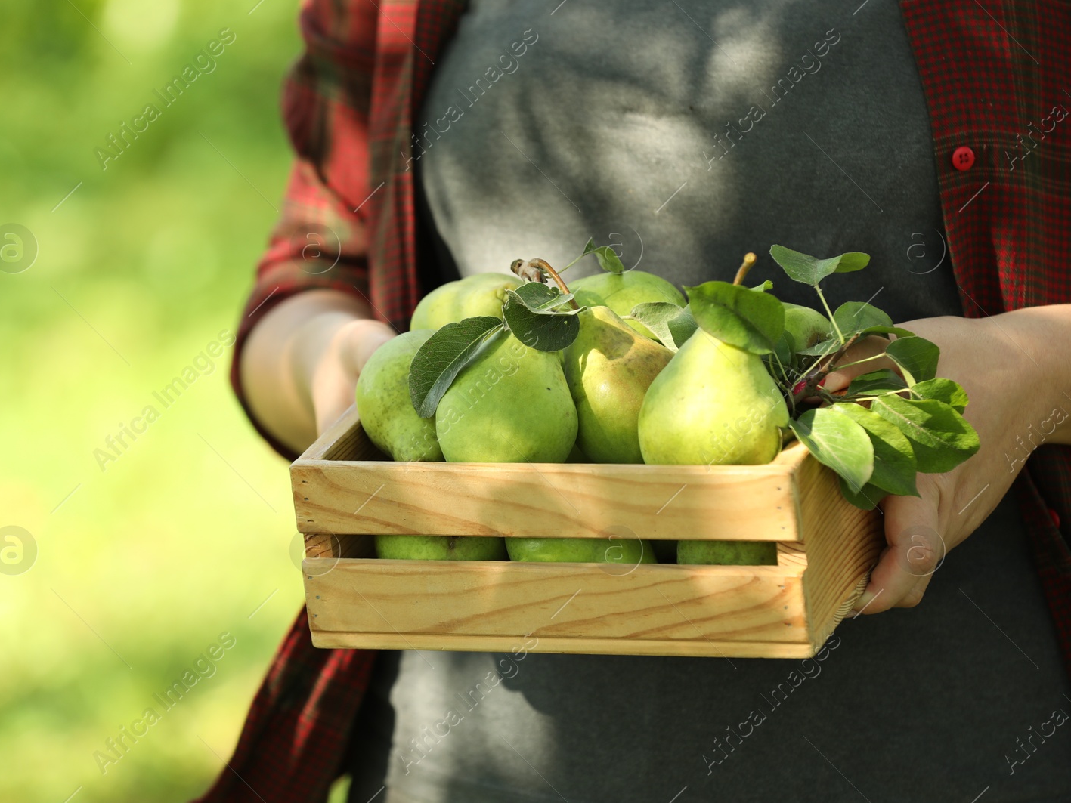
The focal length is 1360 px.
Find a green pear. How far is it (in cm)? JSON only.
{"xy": [611, 384], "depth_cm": 70.0}
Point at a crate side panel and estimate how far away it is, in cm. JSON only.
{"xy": [557, 599], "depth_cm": 66.9}
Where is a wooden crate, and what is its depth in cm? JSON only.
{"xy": [575, 591], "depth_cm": 66.4}
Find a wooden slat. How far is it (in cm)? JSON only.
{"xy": [537, 496], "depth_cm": 65.8}
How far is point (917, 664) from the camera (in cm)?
80.2
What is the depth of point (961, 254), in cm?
78.9
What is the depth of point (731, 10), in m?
0.841
